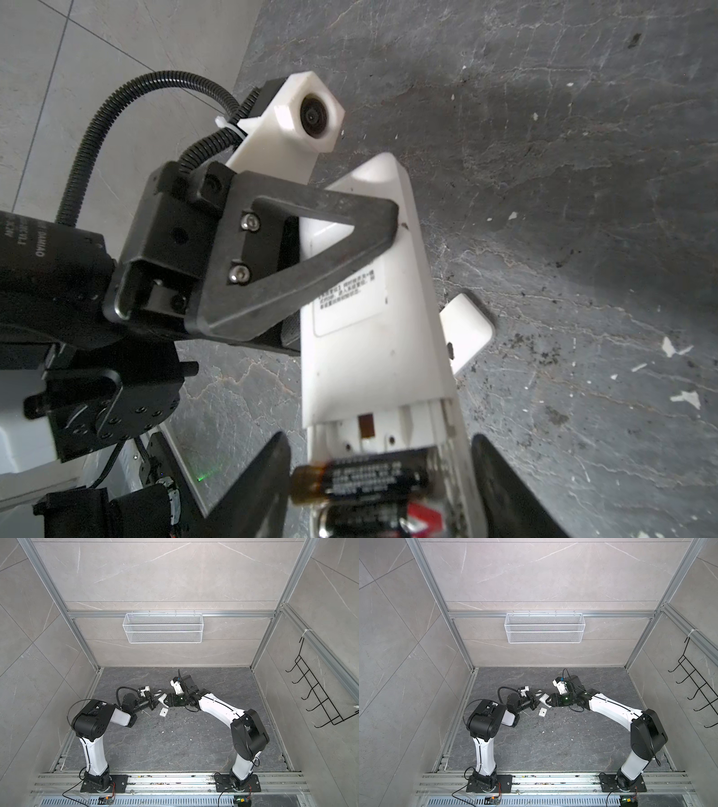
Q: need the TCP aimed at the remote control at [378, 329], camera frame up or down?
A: up
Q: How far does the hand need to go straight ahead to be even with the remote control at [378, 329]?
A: 0.017 metres
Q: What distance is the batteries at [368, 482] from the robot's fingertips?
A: 0.012 metres
